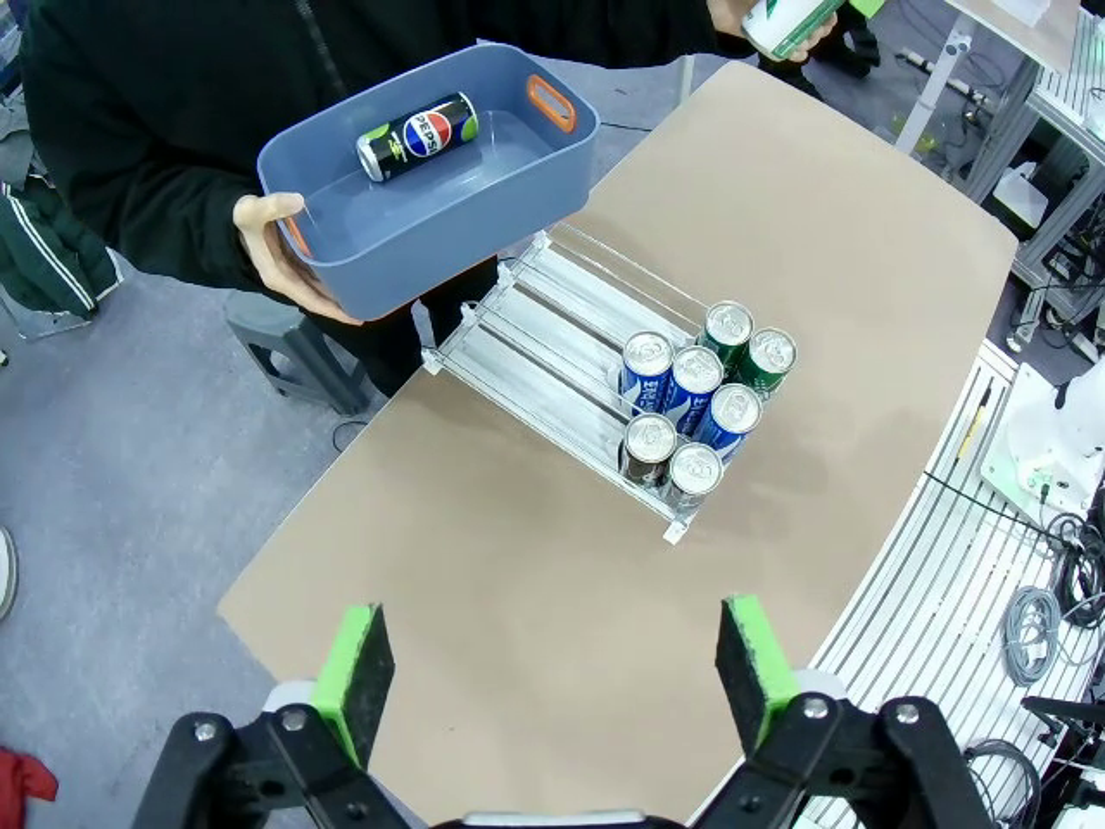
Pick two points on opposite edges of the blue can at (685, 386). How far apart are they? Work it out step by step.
Actual span ≈ 4.8 cm
Endpoints: (670, 378), (711, 400)
Span in pixels = sqrt((711 - 670)^2 + (400 - 378)^2) = 47 px
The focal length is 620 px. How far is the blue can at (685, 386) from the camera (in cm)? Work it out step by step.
Distance from the camera = focal length * actual span / span in pixels = 620 * 4.8 / 47 = 63.3 cm
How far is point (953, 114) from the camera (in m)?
2.050
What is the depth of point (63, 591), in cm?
155.0
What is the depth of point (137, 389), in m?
1.787
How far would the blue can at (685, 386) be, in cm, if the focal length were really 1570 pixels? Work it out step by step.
Distance from the camera = focal length * actual span / span in pixels = 1570 * 4.8 / 47 = 160.3 cm
